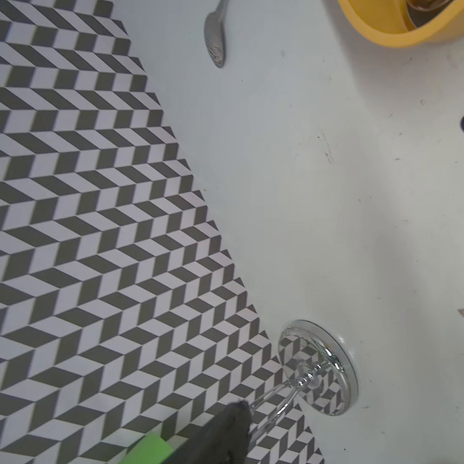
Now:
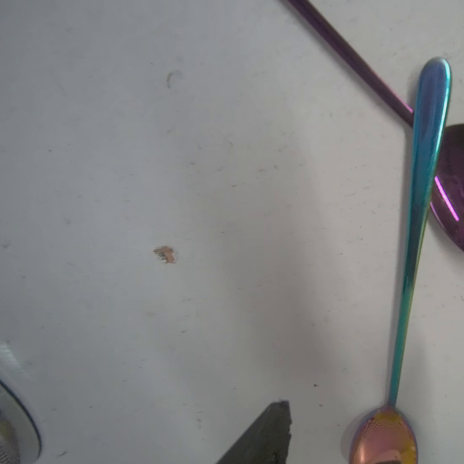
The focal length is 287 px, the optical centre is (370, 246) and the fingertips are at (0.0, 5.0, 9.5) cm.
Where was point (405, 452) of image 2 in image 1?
out of view
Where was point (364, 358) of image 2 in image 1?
out of view
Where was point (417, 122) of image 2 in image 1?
out of view
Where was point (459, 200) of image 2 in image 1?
out of view
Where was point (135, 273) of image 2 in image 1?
[443, 319]
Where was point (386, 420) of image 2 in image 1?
out of view
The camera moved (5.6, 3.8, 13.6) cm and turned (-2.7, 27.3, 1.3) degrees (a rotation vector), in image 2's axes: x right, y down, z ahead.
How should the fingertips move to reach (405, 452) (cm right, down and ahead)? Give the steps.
In image 1: out of view, so can't triangulate
Estimated depth ≈ 15.2 cm
Right of the camera ≈ 1.8 cm
Down from the camera ≈ 10.2 cm
From the fingertips = (right, down, depth) - fingertips = (1.8, 10.2, 15.2) - (0.0, 5.0, 9.5) = (1.8, 5.2, 5.7) cm
Between the fingers? no
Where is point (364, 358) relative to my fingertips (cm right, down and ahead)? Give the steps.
In image 1: out of view, so can't triangulate
Estimated depth ≈ 15.4 cm
Right of the camera ≈ -0.3 cm
Down from the camera ≈ 5.7 cm
From the fingertips = (right, down, depth) - fingertips = (-0.3, 5.7, 15.4) - (0.0, 5.0, 9.5) = (-0.3, 0.7, 5.9) cm
Between the fingers? no
